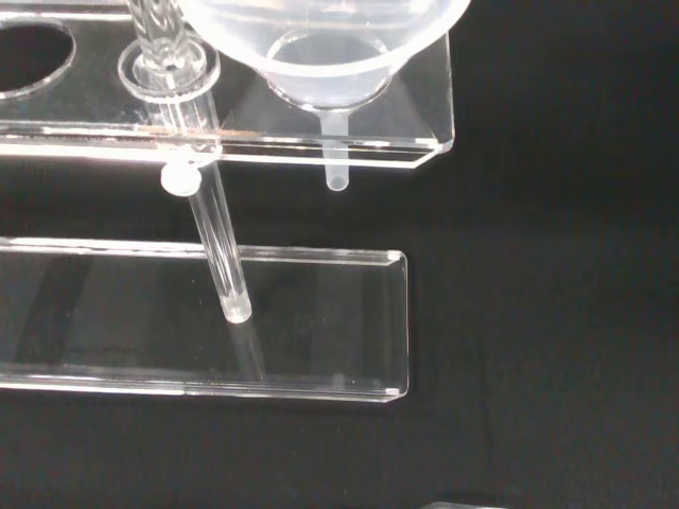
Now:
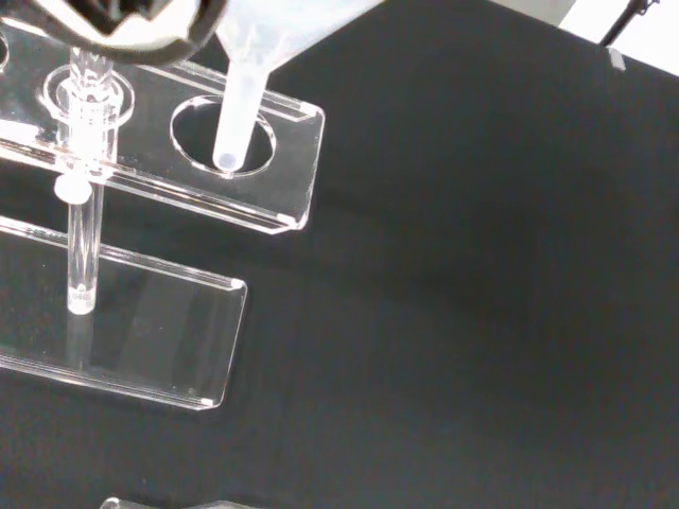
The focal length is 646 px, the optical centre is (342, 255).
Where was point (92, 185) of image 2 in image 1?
[207, 174]
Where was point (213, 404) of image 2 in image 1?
[400, 393]
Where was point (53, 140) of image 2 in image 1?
[145, 121]
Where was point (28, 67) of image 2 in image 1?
[96, 53]
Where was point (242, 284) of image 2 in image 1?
[400, 255]
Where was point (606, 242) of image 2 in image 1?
out of view
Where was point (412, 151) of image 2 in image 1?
[558, 60]
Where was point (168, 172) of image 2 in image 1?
[275, 124]
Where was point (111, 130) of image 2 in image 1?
[204, 96]
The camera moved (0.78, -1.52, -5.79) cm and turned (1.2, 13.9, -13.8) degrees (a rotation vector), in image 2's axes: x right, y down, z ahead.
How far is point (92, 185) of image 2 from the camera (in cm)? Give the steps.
Match in image 1: (207, 174)
Lens distortion: small
Corrected for the turn = (207, 174) rotated by (-1.2, -13.9, 13.8) degrees = (58, 130)
Shift in y = 130 − 185 = -55 px
Pixels from centre = 130 − 255 = -125 px
Depth = (focal length × move down − pixels from centre × move ahead) ÷ shift = (646 × (-1.52) − (-125) × (-5.79)) ÷ (-55) = (-981.92 − 723.75) ÷ (-55) = -1705.67 ÷ (-55) = 31.0 cm
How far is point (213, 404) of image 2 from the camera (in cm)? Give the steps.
Match in image 1: (400, 393)
Lens distortion: small
Corrected for the turn = (400, 393) rotated by (-1.2, -13.9, 13.8) degrees = (207, 400)
Shift in x = 207 − 213 = -6 px, too small to triangulate
Depth ≈ 40.8 cm
